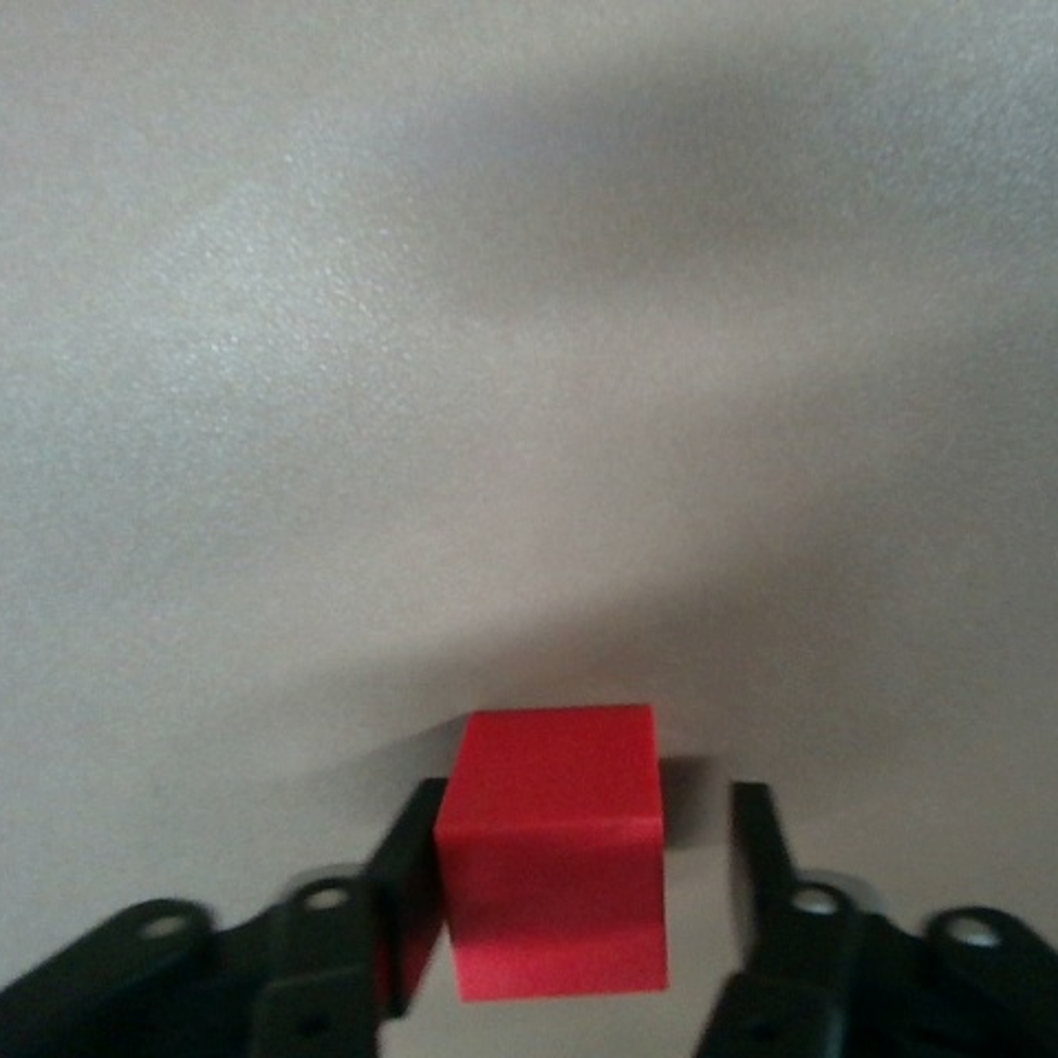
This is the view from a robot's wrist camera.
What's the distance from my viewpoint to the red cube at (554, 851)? 12.7 cm.
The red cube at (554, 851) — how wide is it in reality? It measures about 3.4 cm.
